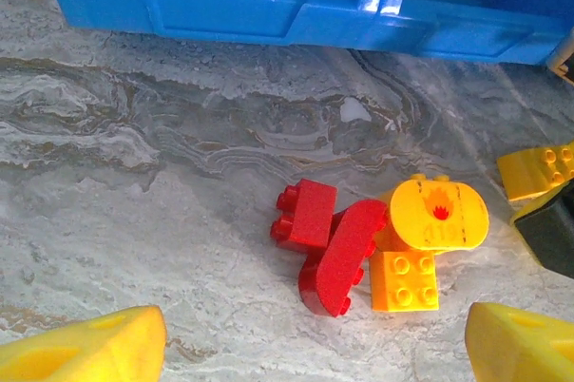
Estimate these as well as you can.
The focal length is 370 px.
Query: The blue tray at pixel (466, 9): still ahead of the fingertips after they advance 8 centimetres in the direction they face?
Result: Yes.
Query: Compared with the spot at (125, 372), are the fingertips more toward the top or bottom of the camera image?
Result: Top.
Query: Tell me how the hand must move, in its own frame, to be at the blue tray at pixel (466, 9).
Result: Right 3.6 inches, up 2.8 inches, forward 6.9 inches.
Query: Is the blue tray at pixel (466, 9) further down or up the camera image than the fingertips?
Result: Up.
